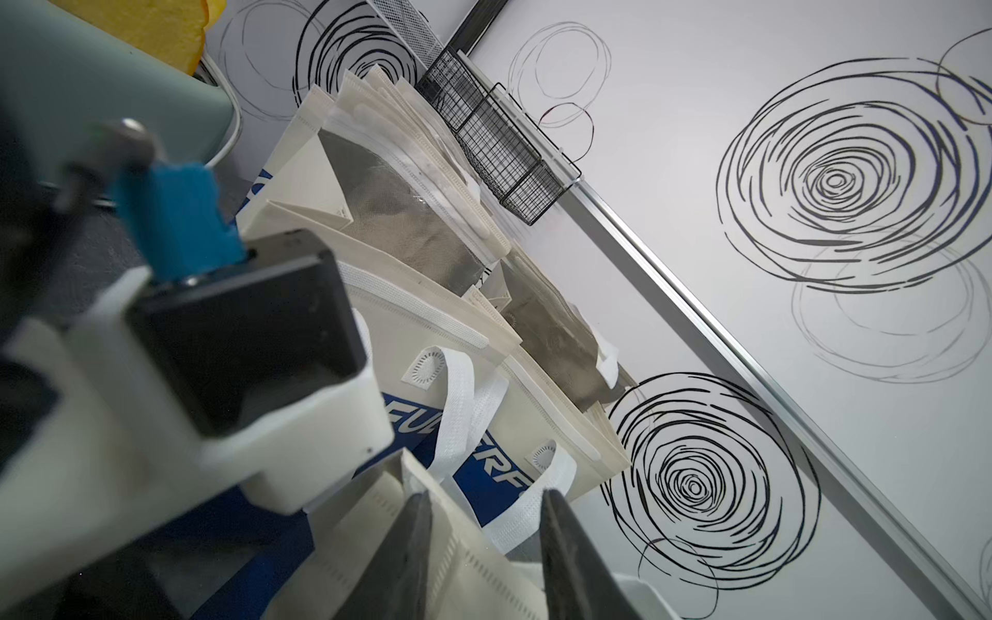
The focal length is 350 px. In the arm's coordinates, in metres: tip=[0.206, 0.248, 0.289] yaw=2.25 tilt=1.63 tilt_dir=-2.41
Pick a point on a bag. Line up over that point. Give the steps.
Bag: at (573, 354)
Spot straight below the gripper: (440, 548)
Gap right in the picture ≈ 0.118 m
Gap up in the picture ≈ 0.232 m
Picture right, in the arm's axes = (cos(yaw), sin(yaw)) = (cos(2.25), sin(2.25)) = (-0.628, 0.778)
Picture up, in the arm's axes = (-sin(yaw), cos(yaw)) = (-0.778, -0.628)
Move = gap right × picture right + gap up × picture up = 0.118 × (-0.628, 0.778) + 0.232 × (-0.778, -0.628) = (-0.255, -0.054) m
Target = tip + move = (0.206, 0.248) + (-0.255, -0.054) = (-0.049, 0.194) m
Distance to move = √((-0.255)² + (-0.054)²) = 0.261 m
Lined up already (within 0.02 m)? 0.261 ≥ 0.02, so no
